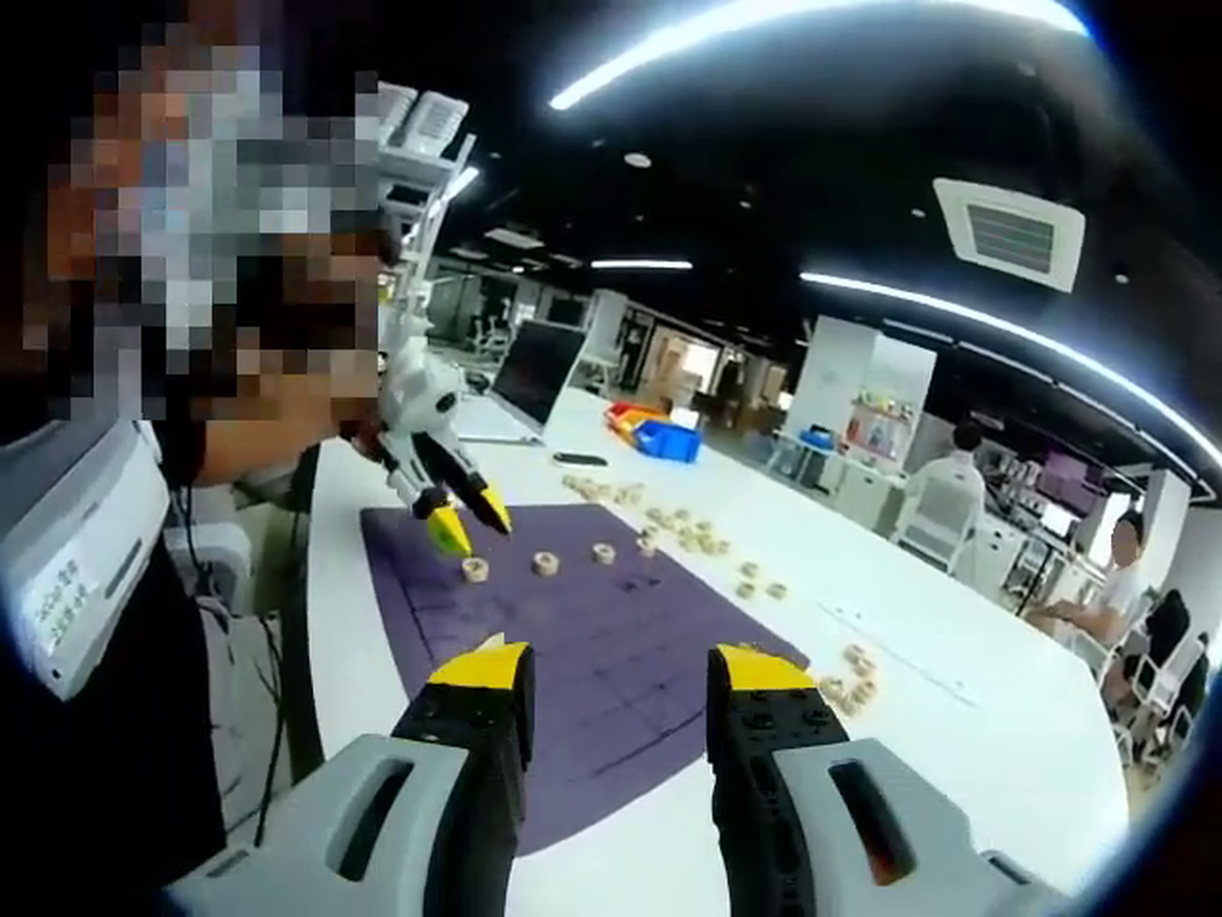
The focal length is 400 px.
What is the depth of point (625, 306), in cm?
517.1
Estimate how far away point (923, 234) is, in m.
1.907
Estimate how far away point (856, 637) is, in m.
0.427
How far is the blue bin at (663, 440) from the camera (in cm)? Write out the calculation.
Physical size ≈ 17.6 cm
Opposite edges: (634, 433), (697, 448)
Apparent size = √((697 − 634)² + (448 − 433)²) = 65 px
Depth = focal length × physical size ÷ apparent size = 400 × 17.6 ÷ 65 = 108.3 cm
